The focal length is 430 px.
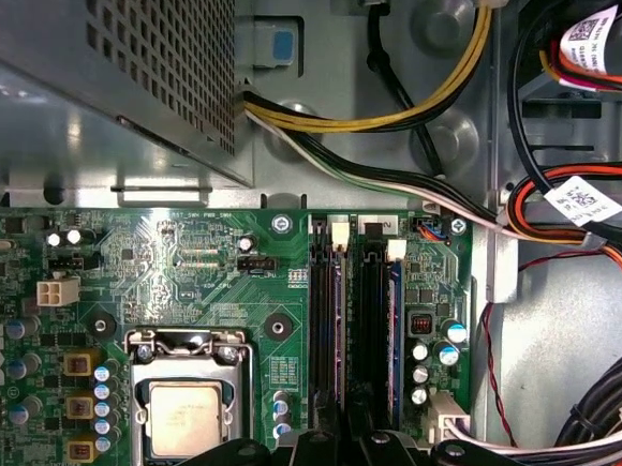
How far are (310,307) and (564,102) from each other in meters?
0.14

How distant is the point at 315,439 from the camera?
102 millimetres

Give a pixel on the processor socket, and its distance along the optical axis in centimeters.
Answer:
(181, 418), 17.3 centimeters

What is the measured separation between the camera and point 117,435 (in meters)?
0.18

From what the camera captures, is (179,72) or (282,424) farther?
(282,424)

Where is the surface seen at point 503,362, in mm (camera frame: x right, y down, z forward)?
(86, 58, 187)

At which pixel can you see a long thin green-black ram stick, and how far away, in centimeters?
(394,332), 15.5 centimeters

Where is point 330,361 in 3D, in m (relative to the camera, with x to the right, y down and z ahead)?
(0.007, 0.049, 0.159)

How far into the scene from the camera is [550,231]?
15.4 cm

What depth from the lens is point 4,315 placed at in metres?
0.18

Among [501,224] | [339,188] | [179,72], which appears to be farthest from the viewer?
[339,188]

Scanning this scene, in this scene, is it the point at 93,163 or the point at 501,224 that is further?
the point at 501,224

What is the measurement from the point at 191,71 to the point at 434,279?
12.3cm

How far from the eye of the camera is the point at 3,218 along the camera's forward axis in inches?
7.04

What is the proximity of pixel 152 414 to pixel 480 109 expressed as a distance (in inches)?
7.40

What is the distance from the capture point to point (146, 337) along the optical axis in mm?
175

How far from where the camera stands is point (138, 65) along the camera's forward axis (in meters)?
0.07

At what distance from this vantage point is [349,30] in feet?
0.60

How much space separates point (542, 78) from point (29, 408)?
0.24 meters
